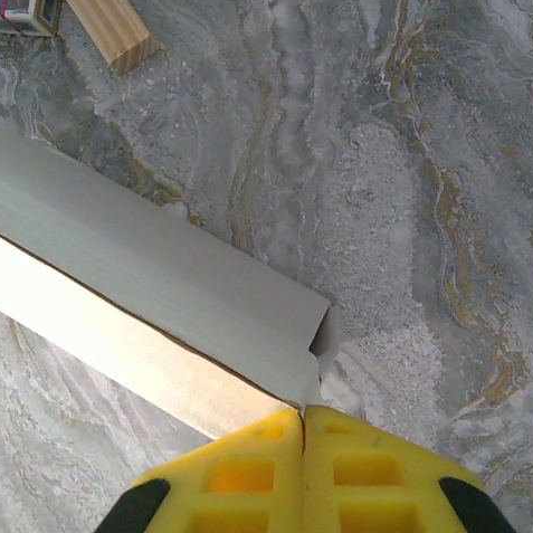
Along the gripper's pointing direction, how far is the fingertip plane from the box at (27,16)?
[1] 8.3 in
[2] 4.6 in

1

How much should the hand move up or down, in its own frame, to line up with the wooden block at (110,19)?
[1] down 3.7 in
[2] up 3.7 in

2

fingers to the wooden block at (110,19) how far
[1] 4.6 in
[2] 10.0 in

2

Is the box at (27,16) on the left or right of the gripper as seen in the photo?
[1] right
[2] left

2

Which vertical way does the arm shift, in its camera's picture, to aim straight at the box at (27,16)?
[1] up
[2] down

1

